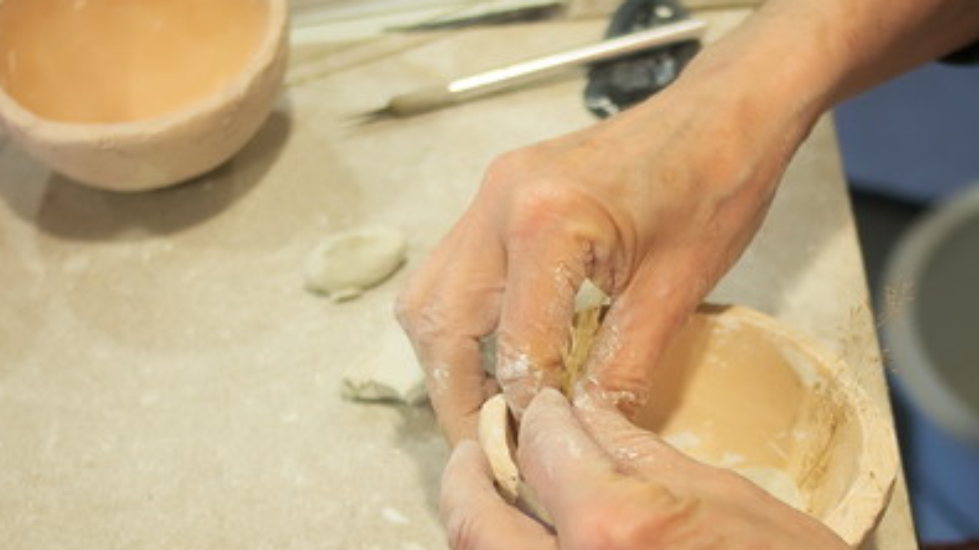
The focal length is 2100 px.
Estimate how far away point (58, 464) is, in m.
0.66
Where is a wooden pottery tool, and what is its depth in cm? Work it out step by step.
Location: (539, 68)
Edge pixels: (365, 115), (707, 23)
Span in pixels = sqrt((707 - 365)^2 + (115 - 23)^2) = 354 px
True span: about 12.8 cm
Depth = focal length * true span / span in pixels = 2100 * 12.8 / 354 = 75.9 cm
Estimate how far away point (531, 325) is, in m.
0.60
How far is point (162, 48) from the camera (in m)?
0.74
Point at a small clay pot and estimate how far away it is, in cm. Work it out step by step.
Location: (749, 419)
Edge pixels: (491, 400), (893, 439)
Span in pixels = sqrt((893 - 491)^2 + (439 - 400)^2) = 404 px
True span: about 12.3 cm
Depth = focal length * true span / span in pixels = 2100 * 12.3 / 404 = 63.9 cm
